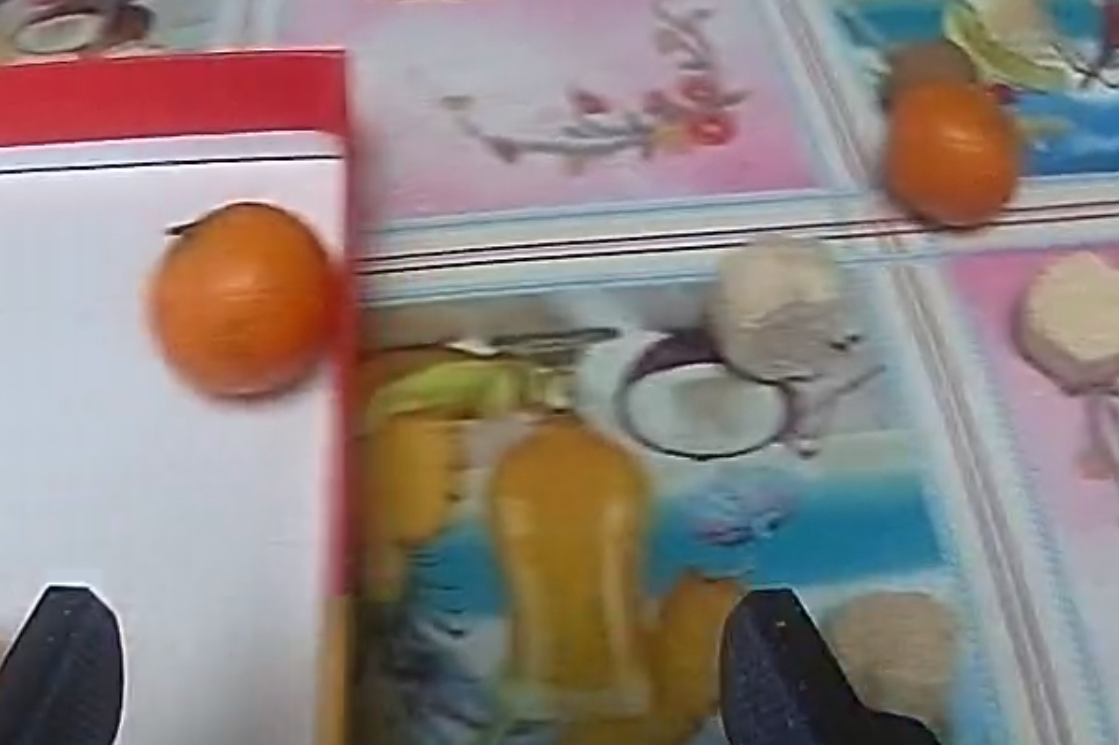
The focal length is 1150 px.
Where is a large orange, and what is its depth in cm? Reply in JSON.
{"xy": [241, 284], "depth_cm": 19.7}
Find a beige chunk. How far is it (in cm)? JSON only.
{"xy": [1082, 318], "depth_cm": 19.7}
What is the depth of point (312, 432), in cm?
21.0
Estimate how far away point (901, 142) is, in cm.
22.7
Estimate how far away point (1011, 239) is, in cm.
23.0
